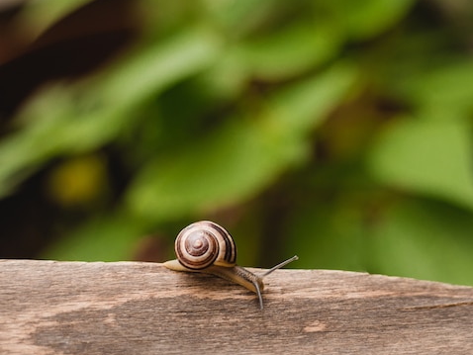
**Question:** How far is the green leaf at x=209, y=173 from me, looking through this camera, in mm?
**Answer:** 475

